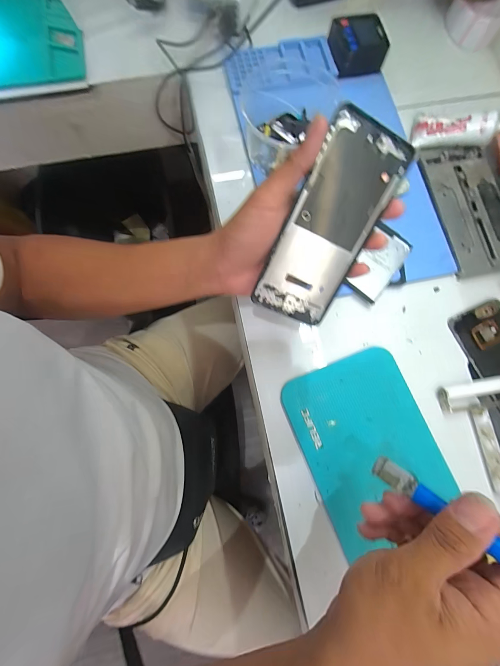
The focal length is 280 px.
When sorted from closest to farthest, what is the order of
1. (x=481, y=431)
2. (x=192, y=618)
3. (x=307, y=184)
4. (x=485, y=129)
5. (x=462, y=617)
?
1. (x=462, y=617)
2. (x=307, y=184)
3. (x=481, y=431)
4. (x=485, y=129)
5. (x=192, y=618)

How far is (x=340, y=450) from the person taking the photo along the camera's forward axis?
303 mm

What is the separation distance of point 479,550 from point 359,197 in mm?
242

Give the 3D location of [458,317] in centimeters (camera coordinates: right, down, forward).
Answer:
(25.4, -1.9, 34.3)

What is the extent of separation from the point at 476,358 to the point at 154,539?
0.418m

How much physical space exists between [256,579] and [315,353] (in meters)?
0.414

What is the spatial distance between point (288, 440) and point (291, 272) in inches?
7.19

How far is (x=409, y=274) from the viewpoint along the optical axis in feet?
1.136

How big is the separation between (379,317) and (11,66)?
23.39 inches

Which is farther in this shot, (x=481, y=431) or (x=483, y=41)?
(x=483, y=41)

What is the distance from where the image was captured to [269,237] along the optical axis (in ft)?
0.746

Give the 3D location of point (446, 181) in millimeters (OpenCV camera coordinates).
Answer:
(258, -199, 371)

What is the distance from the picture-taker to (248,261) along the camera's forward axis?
0.243 meters

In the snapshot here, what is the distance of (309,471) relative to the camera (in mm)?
301

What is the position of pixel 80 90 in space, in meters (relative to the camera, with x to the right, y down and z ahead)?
(-0.236, -0.337, 0.393)

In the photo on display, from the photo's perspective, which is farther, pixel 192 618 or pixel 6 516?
pixel 192 618

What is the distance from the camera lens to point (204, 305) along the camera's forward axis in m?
0.587

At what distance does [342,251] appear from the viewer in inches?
9.57

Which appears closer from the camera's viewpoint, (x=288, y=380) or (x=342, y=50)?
(x=288, y=380)

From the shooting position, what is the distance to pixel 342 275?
255 millimetres

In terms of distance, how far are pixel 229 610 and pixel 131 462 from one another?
1.017ft

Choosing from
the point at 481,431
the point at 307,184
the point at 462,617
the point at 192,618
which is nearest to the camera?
the point at 462,617

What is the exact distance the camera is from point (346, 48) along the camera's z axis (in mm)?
374
